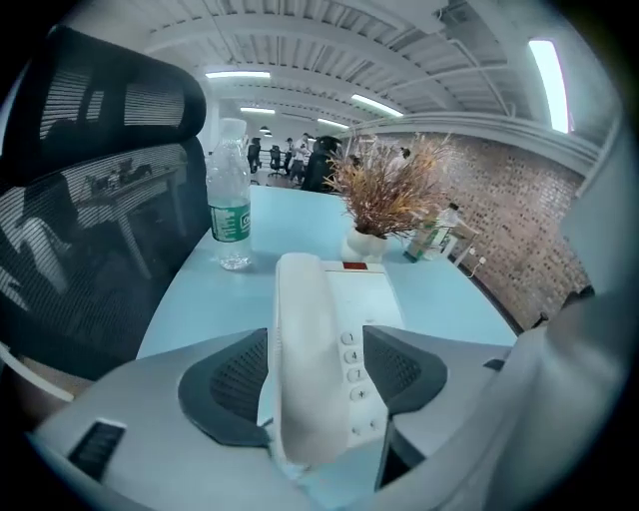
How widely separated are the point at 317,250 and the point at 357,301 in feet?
0.644

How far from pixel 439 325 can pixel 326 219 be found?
1.453 ft

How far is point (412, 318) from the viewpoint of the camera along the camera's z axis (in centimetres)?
23.7

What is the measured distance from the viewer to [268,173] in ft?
12.799

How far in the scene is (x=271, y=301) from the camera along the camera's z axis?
0.704ft

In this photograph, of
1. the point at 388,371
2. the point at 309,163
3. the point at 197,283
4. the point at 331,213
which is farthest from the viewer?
the point at 309,163

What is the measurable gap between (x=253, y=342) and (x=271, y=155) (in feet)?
14.828

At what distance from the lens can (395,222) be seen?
0.250m

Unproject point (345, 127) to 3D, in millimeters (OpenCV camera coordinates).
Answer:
(840, -3963, 3807)

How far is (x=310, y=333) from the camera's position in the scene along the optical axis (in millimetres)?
130

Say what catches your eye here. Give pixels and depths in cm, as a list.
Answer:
- white handset (305, 340): 12.5 cm

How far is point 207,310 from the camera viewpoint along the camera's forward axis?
17.6 centimetres

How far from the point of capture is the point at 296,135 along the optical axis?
3.685 metres

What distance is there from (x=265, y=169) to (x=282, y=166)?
508mm

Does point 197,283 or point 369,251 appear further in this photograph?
point 369,251

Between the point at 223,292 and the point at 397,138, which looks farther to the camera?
the point at 397,138

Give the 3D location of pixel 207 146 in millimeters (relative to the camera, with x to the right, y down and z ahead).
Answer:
(-2333, -2283, 2313)

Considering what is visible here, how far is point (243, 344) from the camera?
0.217 ft
